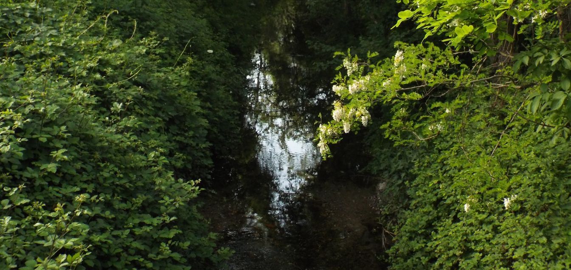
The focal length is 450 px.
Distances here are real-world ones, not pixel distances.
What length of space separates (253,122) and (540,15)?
8.85 metres

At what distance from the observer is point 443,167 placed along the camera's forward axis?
21.5ft

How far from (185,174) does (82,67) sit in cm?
246

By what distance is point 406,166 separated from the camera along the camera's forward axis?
25.3 feet

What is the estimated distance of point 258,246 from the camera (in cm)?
700

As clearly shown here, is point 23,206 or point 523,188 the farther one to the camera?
point 523,188

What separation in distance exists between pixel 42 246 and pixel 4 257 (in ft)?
1.21

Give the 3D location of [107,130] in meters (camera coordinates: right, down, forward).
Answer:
(-1.95, -0.05, 4.86)

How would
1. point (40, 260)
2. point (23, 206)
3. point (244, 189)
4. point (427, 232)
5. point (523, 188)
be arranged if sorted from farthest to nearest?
1. point (244, 189)
2. point (427, 232)
3. point (523, 188)
4. point (23, 206)
5. point (40, 260)

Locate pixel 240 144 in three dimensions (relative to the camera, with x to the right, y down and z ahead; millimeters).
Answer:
(-1068, 219, 10664)

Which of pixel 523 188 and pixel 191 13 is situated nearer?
pixel 523 188

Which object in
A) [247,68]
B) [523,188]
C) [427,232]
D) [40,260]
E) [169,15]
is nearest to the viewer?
[40,260]

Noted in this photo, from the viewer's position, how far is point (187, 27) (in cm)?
1091

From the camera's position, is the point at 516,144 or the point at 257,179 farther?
the point at 257,179

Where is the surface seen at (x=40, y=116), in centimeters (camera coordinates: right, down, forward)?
(-239, -18, 435)

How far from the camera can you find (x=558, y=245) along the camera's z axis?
4266 mm

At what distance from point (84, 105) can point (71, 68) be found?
883 mm

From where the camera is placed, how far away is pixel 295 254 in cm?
687

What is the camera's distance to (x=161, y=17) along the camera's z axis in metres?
10.0

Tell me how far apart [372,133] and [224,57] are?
15.8ft

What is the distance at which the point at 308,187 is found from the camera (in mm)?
8984

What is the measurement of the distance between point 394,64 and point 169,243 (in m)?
3.10

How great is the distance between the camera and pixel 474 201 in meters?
5.25
